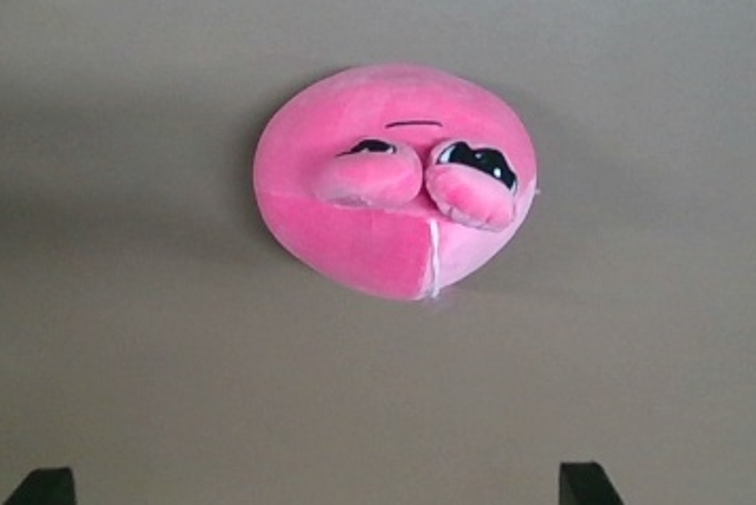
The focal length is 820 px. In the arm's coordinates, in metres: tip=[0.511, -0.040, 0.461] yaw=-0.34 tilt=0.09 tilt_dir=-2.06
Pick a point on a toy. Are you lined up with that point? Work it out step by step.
Toy: pixel (398, 208)
Going straight down, the gripper lands at: (353, 191)
Error right in the picture ≈ 0.024 m
Error up in the picture ≈ -0.017 m
Picture right, in the arm's axes = (cos(yaw), sin(yaw)) = (cos(-0.34), sin(-0.34)) = (0.943, -0.333)
Picture up, in the arm's axes = (-sin(yaw), cos(yaw)) = (0.333, 0.943)
Move = error right × picture right + error up × picture up = 0.024 × (0.943, -0.333) + (-0.017) × (0.333, 0.943) = (0.017, -0.024) m
New position = tip + move = (0.511, -0.040) + (0.017, -0.024) = (0.528, -0.064) m
Distance to move = √(0.017² + (-0.024)²) = 0.029 m
Lined up (within 0.02 m)? 0.029 ≥ 0.02, so no
